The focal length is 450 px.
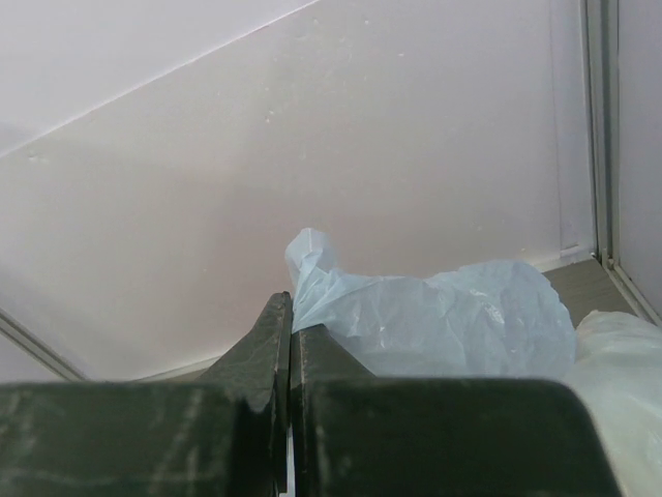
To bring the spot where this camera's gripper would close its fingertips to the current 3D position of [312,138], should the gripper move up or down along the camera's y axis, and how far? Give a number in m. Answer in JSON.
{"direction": "up", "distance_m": 0.193}

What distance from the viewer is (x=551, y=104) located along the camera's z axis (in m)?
0.682

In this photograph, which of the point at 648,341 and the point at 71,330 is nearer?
the point at 648,341

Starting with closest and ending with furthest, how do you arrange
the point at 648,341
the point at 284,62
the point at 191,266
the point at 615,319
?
the point at 648,341 < the point at 615,319 < the point at 284,62 < the point at 191,266

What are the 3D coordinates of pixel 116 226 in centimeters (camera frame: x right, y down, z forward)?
(-39.7, -4.1, 79.9)

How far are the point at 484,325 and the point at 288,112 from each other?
1.873 ft

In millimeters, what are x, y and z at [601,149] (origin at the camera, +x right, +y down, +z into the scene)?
(413, -151, 711)

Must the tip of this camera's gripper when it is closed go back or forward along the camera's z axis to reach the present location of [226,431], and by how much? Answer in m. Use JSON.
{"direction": "back", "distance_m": 0.113}

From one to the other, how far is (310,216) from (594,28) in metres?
0.483

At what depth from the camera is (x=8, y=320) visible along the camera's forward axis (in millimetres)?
934

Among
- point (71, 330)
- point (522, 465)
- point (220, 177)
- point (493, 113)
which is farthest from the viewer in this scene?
point (71, 330)

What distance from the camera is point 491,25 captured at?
2.000 feet

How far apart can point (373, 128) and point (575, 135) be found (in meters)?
0.311

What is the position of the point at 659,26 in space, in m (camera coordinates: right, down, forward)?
(0.357, -0.242, 0.512)

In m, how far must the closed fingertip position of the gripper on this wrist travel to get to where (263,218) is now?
0.663

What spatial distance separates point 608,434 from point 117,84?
0.713 m

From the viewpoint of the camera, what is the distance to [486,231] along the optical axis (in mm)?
828

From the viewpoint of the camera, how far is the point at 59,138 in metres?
0.690

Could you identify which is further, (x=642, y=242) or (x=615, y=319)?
(x=642, y=242)

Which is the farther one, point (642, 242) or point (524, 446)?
point (642, 242)

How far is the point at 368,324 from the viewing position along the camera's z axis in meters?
0.141

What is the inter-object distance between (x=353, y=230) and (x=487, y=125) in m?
0.278

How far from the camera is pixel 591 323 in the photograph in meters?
0.604

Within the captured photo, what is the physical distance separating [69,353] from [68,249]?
34.1 cm

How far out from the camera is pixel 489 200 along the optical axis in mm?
787

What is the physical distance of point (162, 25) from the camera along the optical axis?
1.949 ft

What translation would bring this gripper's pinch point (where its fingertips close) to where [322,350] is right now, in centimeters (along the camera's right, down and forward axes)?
(1.1, 0.2, -5.3)
